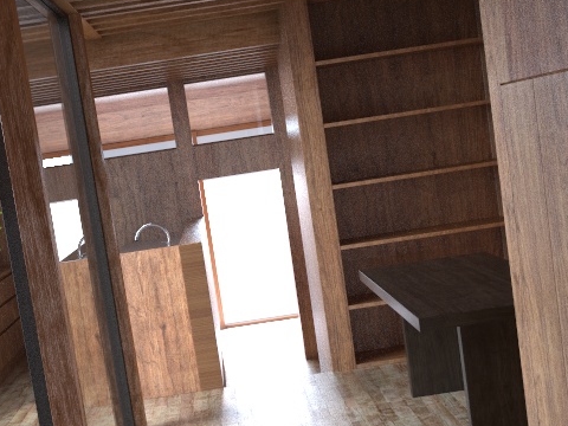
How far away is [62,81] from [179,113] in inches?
151

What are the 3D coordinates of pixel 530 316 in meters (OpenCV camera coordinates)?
(0.83, 0.35, 3.58)

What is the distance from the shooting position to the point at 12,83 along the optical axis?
347 centimetres

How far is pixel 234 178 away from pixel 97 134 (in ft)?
18.4

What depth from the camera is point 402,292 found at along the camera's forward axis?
4819mm

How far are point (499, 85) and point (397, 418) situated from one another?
7.56 feet

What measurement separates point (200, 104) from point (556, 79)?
6159 millimetres

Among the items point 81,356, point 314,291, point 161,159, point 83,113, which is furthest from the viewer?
point 161,159

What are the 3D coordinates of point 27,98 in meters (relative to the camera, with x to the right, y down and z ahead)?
(-0.85, -0.38, 3.48)

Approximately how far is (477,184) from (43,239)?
404cm

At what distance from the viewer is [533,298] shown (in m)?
3.52

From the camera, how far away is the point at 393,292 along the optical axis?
191 inches

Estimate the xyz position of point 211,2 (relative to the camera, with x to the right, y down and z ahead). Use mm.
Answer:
(-419, -1197, 6068)

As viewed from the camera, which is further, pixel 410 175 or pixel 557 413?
pixel 410 175

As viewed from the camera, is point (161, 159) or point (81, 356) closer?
point (81, 356)

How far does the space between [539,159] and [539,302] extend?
50 cm

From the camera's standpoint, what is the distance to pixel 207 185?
11162mm

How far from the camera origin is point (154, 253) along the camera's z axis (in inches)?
255

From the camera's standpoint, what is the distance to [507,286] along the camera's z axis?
459 cm

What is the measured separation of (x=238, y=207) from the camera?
11.2 metres

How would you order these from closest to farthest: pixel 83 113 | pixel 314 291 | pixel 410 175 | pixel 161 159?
1. pixel 83 113
2. pixel 410 175
3. pixel 314 291
4. pixel 161 159

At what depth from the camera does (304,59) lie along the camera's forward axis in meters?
6.44
